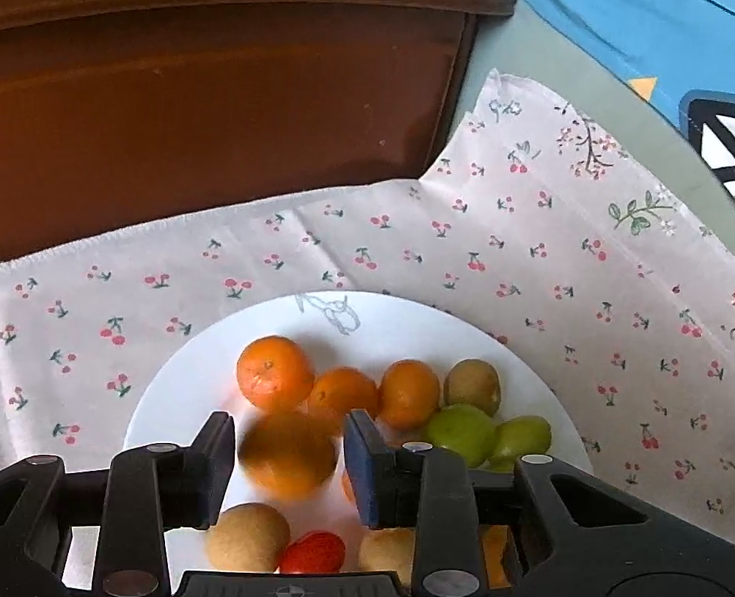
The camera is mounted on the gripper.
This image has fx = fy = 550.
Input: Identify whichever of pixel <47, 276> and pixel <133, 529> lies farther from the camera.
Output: pixel <47, 276>
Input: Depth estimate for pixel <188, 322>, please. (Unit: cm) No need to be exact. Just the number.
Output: 26
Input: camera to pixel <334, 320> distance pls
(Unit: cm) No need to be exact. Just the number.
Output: 27
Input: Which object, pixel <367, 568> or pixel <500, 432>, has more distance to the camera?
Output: pixel <500, 432>
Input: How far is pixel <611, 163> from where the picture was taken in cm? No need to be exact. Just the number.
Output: 31
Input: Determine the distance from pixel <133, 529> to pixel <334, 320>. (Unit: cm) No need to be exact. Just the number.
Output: 20
